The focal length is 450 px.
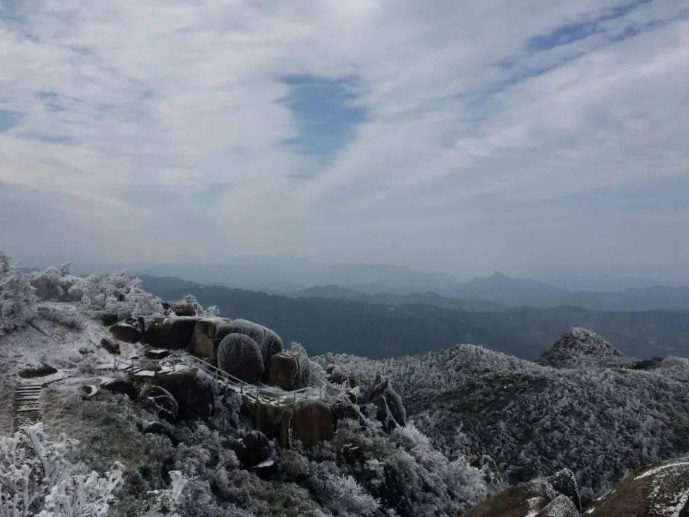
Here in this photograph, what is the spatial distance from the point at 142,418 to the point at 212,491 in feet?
10.5

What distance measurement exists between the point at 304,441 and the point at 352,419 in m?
2.45

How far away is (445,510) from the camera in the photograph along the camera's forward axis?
17703mm

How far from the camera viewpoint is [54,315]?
20202mm

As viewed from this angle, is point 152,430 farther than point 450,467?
No

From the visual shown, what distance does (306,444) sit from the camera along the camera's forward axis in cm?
1692

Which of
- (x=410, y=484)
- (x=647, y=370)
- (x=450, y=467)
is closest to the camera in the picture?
(x=410, y=484)

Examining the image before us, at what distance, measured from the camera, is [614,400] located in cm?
3836

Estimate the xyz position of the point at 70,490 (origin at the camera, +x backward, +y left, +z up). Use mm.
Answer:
(-6467, 3998, -3392)

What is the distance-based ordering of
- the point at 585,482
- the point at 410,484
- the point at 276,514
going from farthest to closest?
the point at 585,482 > the point at 410,484 > the point at 276,514

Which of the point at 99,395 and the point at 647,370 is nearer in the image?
the point at 99,395

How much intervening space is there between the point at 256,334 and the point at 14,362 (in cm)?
895

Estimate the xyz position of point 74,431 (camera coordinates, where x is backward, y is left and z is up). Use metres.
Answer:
(-12.55, 7.64, -4.91)

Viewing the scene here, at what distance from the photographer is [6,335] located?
17.4 metres

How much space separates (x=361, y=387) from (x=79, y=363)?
17.1 m

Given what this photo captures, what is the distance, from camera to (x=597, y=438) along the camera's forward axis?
3384 cm

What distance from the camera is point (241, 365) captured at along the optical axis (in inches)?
741

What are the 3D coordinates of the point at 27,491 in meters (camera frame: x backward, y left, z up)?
(-6.10, 4.37, -3.21)

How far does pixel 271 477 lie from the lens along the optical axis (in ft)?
48.9

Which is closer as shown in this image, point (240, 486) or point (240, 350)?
point (240, 486)

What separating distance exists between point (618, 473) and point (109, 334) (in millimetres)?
32953

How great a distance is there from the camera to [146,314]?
72.2ft

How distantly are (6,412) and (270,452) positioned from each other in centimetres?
811
